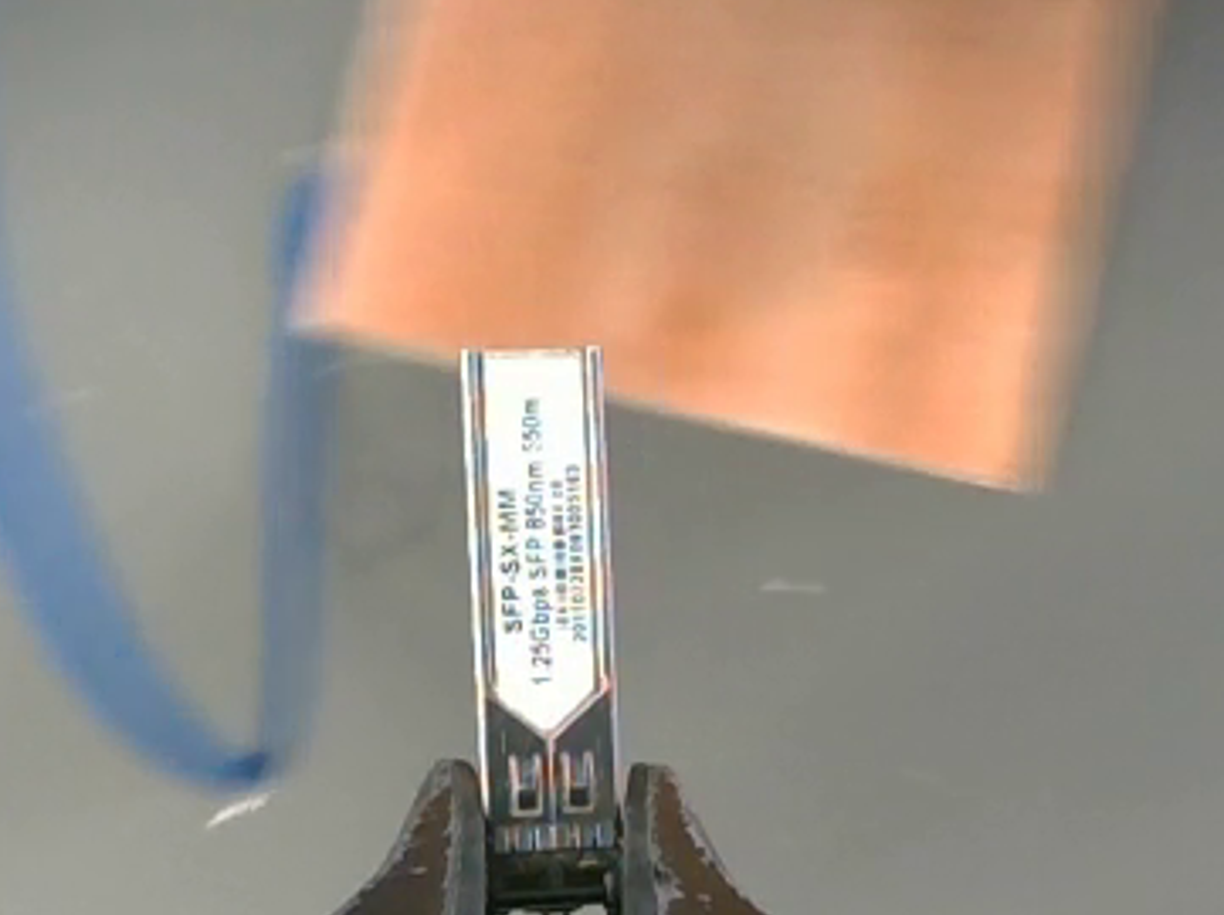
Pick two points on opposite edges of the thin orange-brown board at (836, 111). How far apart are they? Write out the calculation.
Actual span ≈ 23.8 cm
Endpoints: (381, 9), (1115, 175)
Span in the image = √((1115 - 381)² + (175 - 9)²) = 753 px
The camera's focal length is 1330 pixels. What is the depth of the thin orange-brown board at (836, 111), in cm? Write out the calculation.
Depth = focal length × actual span / span in the image = 1330 × 23.8 / 753 = 42.0 cm
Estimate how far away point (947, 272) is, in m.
0.404
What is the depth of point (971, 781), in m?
0.405
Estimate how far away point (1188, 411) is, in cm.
40.8
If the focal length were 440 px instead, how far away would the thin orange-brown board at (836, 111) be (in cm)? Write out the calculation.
Depth = focal length × actual span / span in the image = 440 × 23.8 / 753 = 13.9 cm
